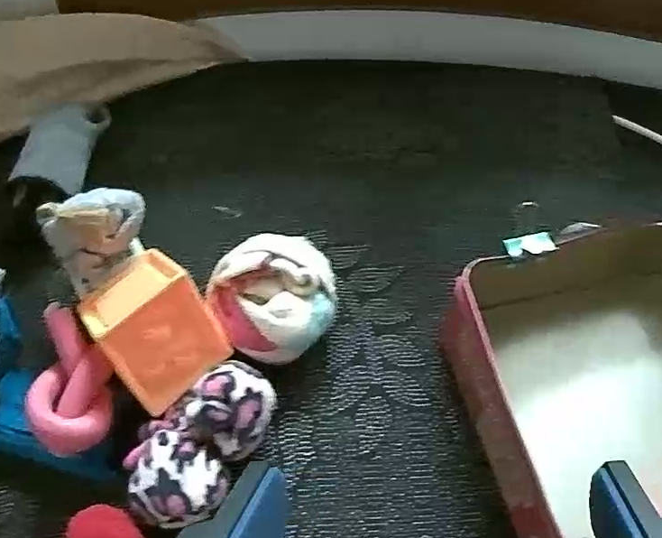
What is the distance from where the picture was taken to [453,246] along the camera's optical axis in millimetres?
345

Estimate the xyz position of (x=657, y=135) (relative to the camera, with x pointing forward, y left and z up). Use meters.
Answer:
(0.402, -0.269, 0.120)

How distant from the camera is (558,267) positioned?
291 millimetres

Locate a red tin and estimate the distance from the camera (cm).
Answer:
(519, 484), 22.0 cm

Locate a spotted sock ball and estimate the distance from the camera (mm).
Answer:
[199,439], 244 mm

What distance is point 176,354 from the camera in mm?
259

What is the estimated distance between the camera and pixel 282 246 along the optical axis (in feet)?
0.947

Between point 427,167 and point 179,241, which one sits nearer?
point 179,241

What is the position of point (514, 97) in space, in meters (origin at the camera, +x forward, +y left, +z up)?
(0.440, -0.151, 0.150)

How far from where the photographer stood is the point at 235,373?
0.255m

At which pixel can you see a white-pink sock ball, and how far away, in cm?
(271, 299), 28.1 cm

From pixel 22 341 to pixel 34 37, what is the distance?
0.840 feet

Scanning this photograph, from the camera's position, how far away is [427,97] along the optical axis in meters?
0.437

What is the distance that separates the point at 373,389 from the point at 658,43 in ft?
1.416

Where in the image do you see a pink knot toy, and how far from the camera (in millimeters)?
[68, 402], 242 millimeters

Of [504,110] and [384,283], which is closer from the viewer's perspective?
[384,283]

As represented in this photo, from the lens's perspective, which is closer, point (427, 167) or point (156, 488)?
point (156, 488)

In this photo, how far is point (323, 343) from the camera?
1.007 ft

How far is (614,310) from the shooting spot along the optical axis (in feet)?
1.021

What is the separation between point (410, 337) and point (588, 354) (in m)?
0.105

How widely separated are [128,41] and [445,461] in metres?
0.404
